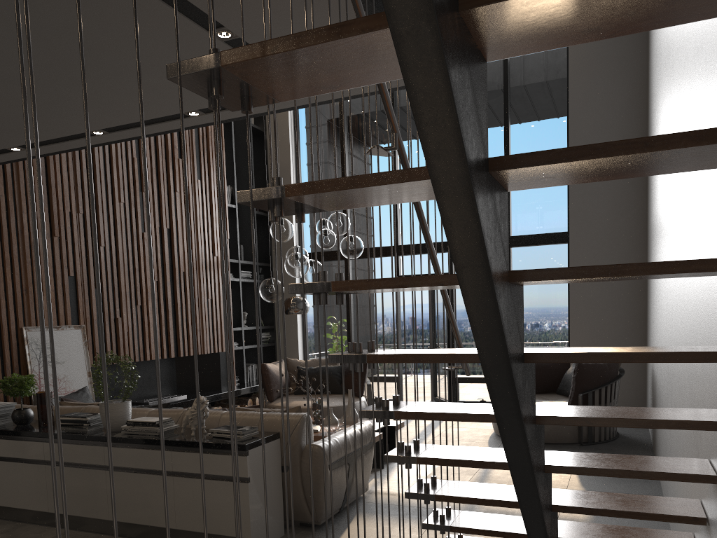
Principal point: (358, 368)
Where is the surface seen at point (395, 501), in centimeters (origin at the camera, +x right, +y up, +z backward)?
(29, -103, -478)

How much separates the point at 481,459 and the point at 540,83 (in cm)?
789

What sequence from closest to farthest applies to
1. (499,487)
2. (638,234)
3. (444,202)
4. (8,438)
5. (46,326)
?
(444,202) < (499,487) < (8,438) < (46,326) < (638,234)

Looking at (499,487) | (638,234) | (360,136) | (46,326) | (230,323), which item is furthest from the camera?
(360,136)

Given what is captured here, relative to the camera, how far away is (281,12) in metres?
2.40

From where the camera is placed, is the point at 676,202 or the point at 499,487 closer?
the point at 499,487

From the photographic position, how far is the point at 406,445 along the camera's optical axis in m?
2.49

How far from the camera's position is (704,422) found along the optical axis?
181 centimetres

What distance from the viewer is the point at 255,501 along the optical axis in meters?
3.80

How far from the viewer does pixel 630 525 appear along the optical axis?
407 centimetres

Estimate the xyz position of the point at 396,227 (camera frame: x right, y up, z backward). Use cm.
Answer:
(59, 219, -951)

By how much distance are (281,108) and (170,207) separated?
4.61 meters

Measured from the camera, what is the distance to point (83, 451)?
4.24 metres

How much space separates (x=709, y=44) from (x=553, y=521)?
75.1 inches

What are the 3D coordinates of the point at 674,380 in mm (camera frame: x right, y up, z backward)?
(1918, -72, -3718)

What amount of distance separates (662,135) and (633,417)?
3.25 feet

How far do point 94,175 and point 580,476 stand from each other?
577 centimetres

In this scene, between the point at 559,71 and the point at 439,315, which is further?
the point at 439,315

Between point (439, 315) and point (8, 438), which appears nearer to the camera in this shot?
point (8, 438)

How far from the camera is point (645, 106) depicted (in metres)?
7.87

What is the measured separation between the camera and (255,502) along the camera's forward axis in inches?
150

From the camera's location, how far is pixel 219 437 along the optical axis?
3.94m

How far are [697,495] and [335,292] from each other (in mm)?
1855
